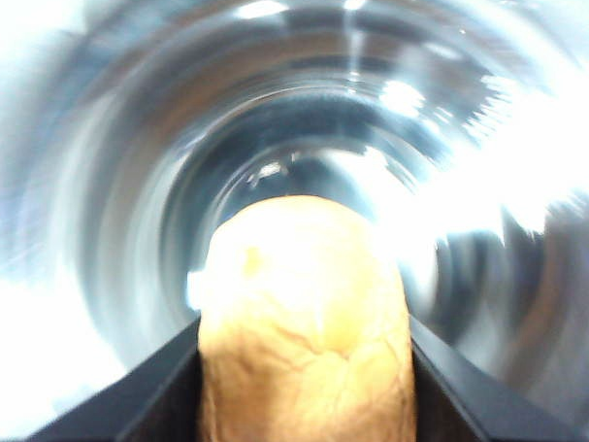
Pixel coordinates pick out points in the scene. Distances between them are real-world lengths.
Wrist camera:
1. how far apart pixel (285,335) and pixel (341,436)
2.1 cm
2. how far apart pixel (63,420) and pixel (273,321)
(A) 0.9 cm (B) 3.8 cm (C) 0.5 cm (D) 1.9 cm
B
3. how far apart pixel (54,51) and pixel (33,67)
1.0 cm
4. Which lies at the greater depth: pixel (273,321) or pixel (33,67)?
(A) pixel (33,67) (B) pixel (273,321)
A
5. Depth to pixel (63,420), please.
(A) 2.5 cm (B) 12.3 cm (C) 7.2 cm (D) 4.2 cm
C
